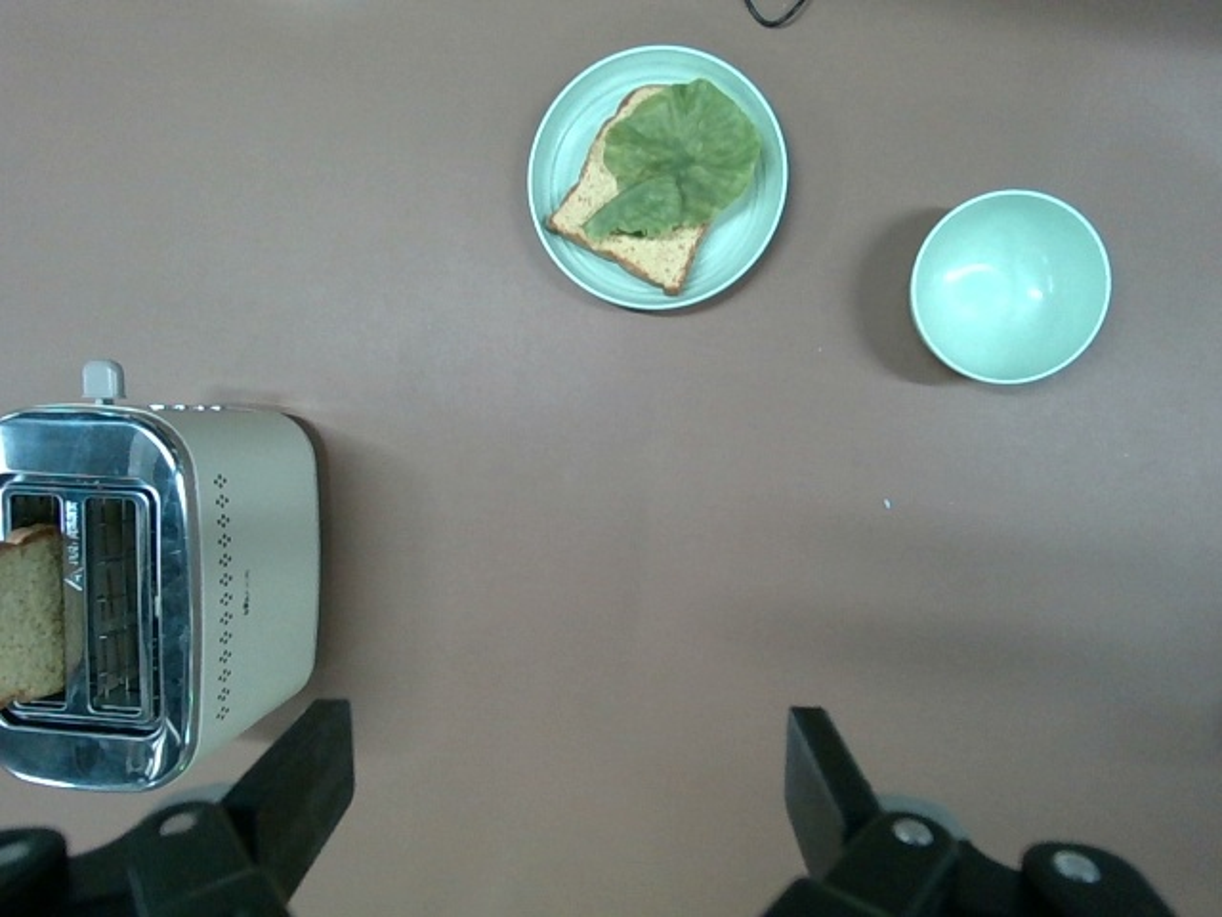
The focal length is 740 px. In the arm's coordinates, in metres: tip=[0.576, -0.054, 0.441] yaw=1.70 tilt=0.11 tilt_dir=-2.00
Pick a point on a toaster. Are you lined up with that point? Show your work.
Toaster: at (174, 593)
Where the gripper would land: (659, 527)
Offset right in the image ≈ -0.302 m
Offset up in the image ≈ -0.023 m
Image right, in the arm's axes = (cos(yaw), sin(yaw)) = (cos(1.70), sin(1.70)) = (-0.129, 0.992)
Image up, in the arm's axes = (-sin(yaw), cos(yaw)) = (-0.992, -0.129)
Move = offset right × image right + offset up × image up = -0.302 × (-0.129, 0.992) + (-0.023) × (-0.992, -0.129) = (0.062, -0.297) m
Goal = tip + move = (0.576, -0.054) + (0.062, -0.297) = (0.638, -0.351) m
Length of the move = √(0.062² + (-0.297)²) = 0.303 m
Lined up (within 0.02 m)? 0.303 ≥ 0.02, so no
